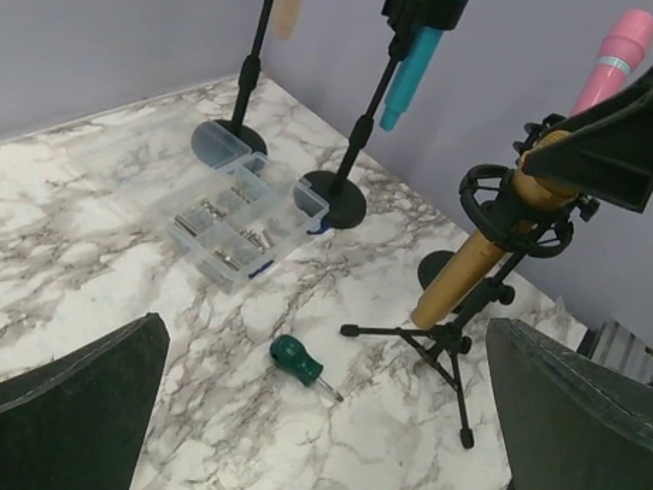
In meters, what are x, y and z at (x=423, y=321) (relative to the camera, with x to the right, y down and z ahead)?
(0.095, 0.075, 0.535)

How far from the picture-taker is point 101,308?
1.902ft

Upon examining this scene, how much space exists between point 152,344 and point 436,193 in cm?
84.2

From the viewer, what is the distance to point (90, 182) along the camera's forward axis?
2.280 feet

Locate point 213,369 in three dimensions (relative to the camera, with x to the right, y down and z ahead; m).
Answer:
(-0.115, 0.129, 0.573)

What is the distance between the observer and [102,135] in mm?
758

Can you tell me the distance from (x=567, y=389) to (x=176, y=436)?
482mm

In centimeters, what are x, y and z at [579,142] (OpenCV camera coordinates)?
(16.2, -6.5, 34.9)

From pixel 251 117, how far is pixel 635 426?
878mm

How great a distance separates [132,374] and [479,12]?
790 mm

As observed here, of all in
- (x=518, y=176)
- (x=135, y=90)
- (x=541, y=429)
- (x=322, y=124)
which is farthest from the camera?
(x=322, y=124)

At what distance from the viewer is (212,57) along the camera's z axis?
0.909 m

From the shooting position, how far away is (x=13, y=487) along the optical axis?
0.272 ft

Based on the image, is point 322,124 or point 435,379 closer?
point 435,379

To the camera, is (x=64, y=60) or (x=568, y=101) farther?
(x=568, y=101)

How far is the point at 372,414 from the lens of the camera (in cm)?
60.0

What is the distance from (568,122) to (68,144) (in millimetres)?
598

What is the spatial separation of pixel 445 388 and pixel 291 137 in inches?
18.49

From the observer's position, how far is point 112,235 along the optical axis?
651 millimetres

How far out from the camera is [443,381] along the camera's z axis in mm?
663

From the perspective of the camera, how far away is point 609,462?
0.079 metres

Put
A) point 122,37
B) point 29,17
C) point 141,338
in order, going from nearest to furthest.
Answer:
point 141,338
point 29,17
point 122,37

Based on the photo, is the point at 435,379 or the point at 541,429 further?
the point at 435,379
